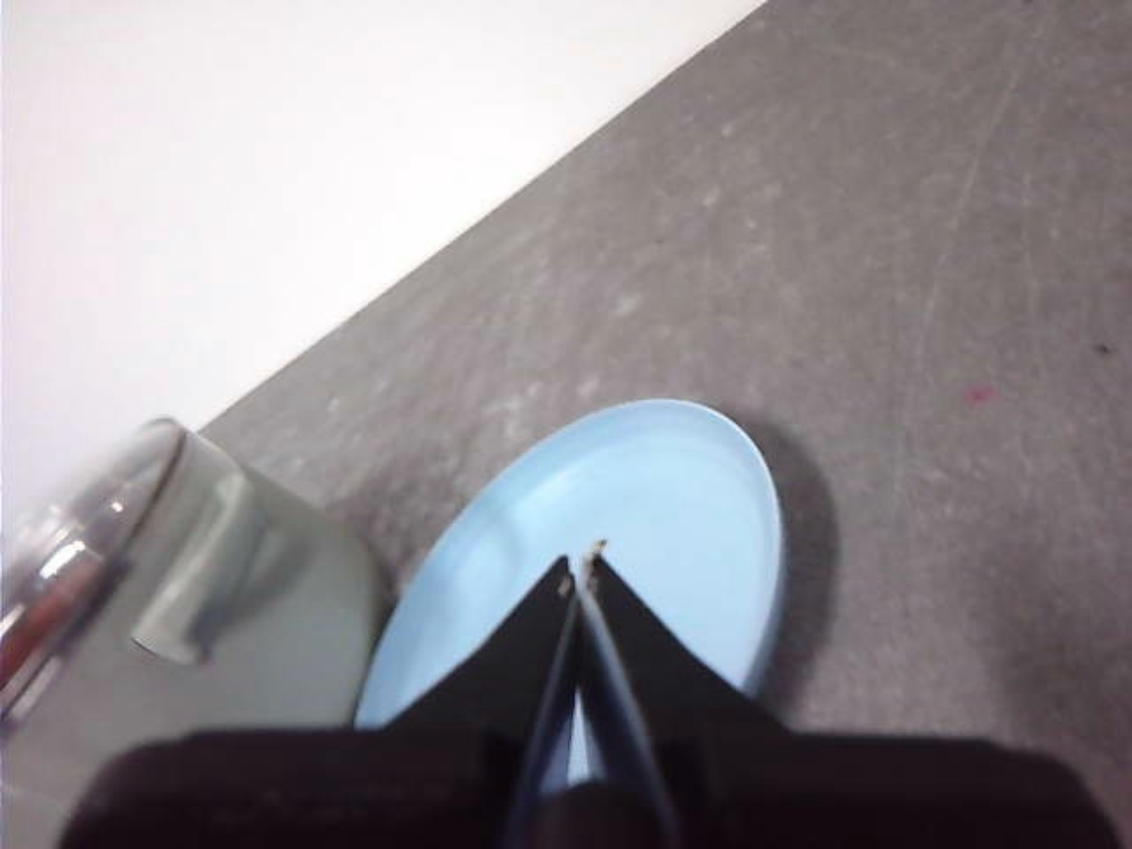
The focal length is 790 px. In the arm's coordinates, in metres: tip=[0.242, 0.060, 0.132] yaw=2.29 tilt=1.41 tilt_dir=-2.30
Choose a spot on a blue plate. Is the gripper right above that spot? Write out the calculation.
Blue plate: at (692, 494)
Where the gripper would land: below the image
Gap right in the image ≈ -0.024 m
Gap up in the image ≈ 0.153 m
Image right, in the arm's axes = (cos(yaw), sin(yaw)) = (cos(2.29), sin(2.29)) = (-0.659, 0.752)
Image up, in the arm's axes = (-sin(yaw), cos(yaw)) = (-0.752, -0.659)
Move = gap right · image right + gap up · image up = -0.024 · (-0.659, 0.752) + 0.153 · (-0.752, -0.659) = (-0.099, -0.119) m
Goal = tip + move = (0.242, 0.060) + (-0.099, -0.119) = (0.143, -0.059) m
Distance to move = √((-0.099)² + (-0.119)²) = 0.155 m
Lined up (within 0.02 m)? 0.155 ≥ 0.02, so no
